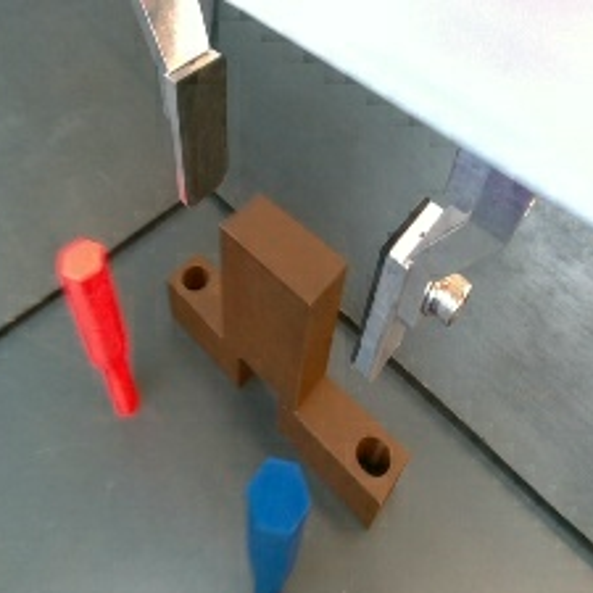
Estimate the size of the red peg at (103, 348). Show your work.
Real span ≈ 10.0 cm
Endpoints: (77, 240), (119, 414)
Span in the image = √((119 − 77)² + (414 − 240)²) = 179 px
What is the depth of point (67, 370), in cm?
29.0
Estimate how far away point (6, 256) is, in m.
0.30
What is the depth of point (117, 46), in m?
0.33
